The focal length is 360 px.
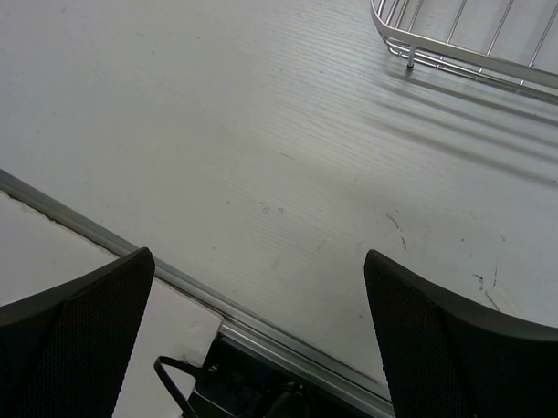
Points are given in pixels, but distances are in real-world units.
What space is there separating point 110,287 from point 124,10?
370 millimetres

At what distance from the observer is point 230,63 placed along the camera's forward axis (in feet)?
1.142

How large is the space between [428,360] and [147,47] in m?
0.390

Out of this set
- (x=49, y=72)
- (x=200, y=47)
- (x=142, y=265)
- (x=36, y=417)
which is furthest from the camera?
(x=49, y=72)

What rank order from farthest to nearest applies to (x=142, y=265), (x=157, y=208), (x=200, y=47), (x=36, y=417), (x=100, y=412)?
(x=157, y=208) > (x=200, y=47) > (x=142, y=265) > (x=100, y=412) > (x=36, y=417)

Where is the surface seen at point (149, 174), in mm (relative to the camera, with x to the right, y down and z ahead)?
(-138, -36, 379)

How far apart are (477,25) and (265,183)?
22.0 centimetres

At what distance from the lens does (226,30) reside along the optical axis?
13.66 inches

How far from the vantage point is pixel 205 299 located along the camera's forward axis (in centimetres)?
37.2

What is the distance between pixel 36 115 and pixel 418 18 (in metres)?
0.420

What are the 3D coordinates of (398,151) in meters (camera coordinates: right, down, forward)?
(0.104, -0.050, 0.313)

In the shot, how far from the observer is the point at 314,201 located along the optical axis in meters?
0.335

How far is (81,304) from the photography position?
93 millimetres

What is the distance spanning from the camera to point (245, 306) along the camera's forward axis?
361mm

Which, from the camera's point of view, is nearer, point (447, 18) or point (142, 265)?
point (142, 265)

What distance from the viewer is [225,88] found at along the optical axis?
0.351 meters

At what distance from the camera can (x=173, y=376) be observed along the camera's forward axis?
378 mm

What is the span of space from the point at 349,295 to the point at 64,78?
388 millimetres

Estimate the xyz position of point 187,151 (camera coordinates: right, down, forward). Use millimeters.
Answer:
(-93, -58, 366)

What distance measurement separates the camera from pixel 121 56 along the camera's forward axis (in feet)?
1.242

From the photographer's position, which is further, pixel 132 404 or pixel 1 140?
pixel 1 140

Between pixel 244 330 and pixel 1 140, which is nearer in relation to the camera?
pixel 244 330

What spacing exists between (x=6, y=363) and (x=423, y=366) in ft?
0.307
